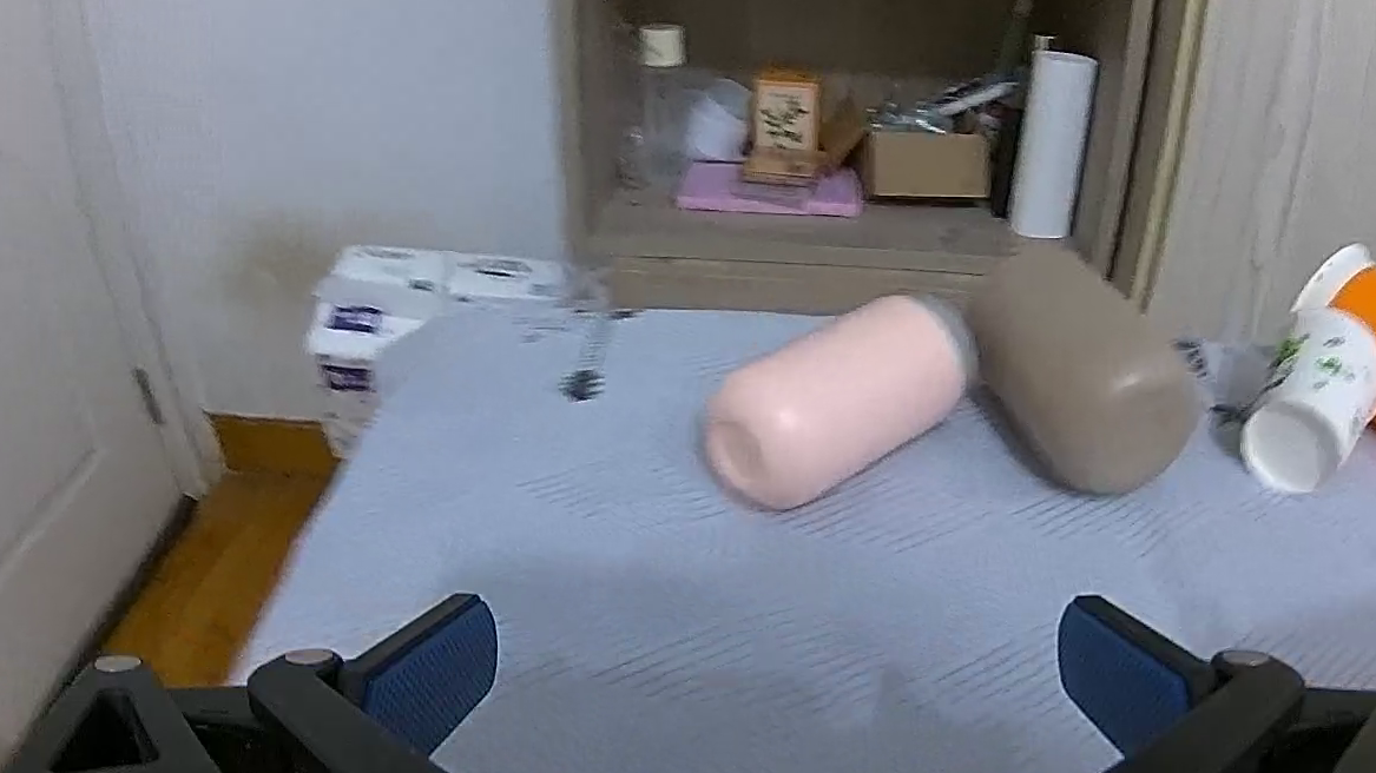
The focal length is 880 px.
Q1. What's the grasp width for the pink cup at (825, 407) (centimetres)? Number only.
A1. 5.7

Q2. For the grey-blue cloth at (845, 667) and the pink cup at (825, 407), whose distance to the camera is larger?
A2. pink cup

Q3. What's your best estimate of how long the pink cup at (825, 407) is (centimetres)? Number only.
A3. 12.3

